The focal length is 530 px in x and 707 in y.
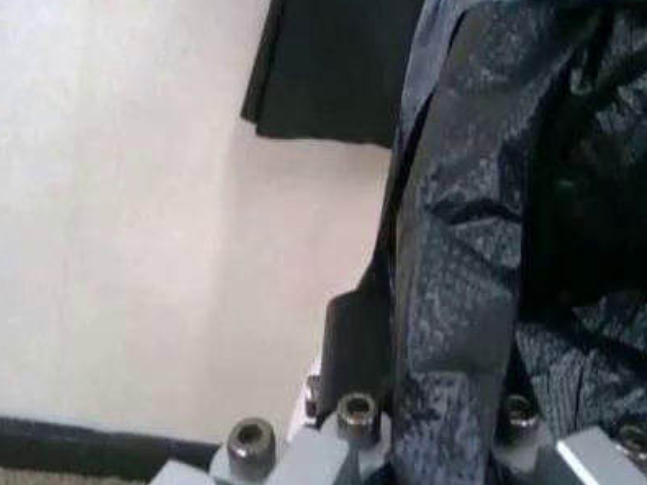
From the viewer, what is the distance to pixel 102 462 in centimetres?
51.6

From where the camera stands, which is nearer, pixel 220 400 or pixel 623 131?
pixel 623 131

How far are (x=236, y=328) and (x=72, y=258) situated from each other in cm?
13.3

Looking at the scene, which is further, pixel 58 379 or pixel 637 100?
pixel 58 379

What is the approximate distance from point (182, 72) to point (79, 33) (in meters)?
0.059

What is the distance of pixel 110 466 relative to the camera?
0.519 m

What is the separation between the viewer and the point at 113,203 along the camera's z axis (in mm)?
383

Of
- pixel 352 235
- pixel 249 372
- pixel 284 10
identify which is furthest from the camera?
pixel 249 372

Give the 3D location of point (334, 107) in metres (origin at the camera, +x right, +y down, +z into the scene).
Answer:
(0.008, -0.060, 0.320)

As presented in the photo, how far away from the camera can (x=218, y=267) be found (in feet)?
1.388

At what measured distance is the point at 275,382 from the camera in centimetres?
50.3

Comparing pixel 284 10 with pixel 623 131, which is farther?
pixel 284 10

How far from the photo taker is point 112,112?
34.9 centimetres

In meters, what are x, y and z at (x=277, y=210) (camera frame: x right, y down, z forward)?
(-0.033, -0.017, 0.404)

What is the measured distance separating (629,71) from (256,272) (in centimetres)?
35.2

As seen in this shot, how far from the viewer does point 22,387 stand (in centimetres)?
46.0

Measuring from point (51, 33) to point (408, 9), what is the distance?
20.5cm

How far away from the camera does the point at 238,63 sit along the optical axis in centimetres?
34.3

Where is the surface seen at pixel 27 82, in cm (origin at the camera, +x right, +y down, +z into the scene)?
(-17.7, -7.1, 33.3)

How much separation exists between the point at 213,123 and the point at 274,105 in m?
0.074

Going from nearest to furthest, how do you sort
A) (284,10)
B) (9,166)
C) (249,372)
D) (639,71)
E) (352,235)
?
(639,71)
(284,10)
(9,166)
(352,235)
(249,372)

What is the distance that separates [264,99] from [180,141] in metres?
0.092

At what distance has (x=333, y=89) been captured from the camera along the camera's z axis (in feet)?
1.020
